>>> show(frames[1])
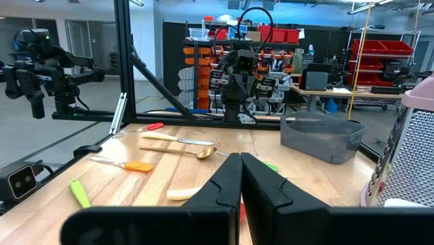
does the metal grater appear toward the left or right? right
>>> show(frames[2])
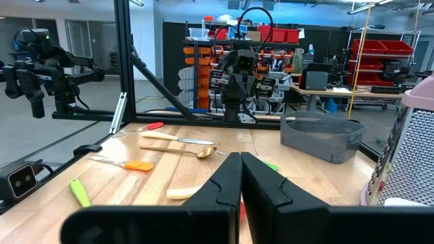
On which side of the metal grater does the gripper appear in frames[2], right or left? left
